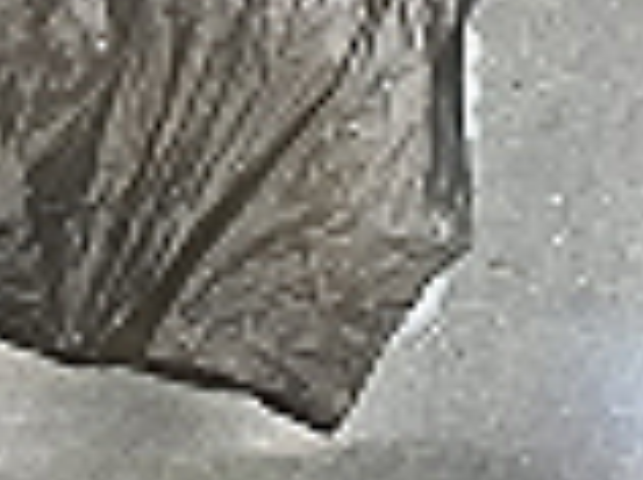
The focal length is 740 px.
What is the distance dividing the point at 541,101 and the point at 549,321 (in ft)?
0.647

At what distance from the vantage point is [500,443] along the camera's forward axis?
2.172 ft

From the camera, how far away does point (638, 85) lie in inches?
27.38

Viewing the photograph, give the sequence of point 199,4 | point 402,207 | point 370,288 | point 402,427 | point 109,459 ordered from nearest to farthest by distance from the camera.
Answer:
1. point 199,4
2. point 402,207
3. point 370,288
4. point 109,459
5. point 402,427

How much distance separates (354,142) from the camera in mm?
242

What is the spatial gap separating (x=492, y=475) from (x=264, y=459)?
0.746 feet

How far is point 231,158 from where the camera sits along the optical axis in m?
0.222

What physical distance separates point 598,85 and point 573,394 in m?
0.287

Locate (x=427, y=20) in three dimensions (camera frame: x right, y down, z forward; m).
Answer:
(0.035, -0.072, 0.241)

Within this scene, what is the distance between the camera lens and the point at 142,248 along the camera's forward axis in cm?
25.7

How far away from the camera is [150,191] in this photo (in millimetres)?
242

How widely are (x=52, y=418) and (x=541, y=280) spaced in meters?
0.421

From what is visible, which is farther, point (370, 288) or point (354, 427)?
point (354, 427)

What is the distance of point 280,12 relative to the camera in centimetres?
21.5

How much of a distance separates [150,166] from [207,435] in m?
0.338

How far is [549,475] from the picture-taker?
697mm

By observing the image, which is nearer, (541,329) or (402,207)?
(402,207)

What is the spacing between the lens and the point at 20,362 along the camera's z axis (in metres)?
0.465

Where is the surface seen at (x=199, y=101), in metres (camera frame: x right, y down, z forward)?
(-0.037, -0.042, 0.223)

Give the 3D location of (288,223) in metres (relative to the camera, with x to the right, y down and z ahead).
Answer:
(-0.011, -0.006, 0.250)

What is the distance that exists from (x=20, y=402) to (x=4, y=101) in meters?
0.300

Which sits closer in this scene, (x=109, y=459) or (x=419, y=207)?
(x=419, y=207)

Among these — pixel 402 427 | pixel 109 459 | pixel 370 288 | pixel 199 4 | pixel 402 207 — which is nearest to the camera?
pixel 199 4
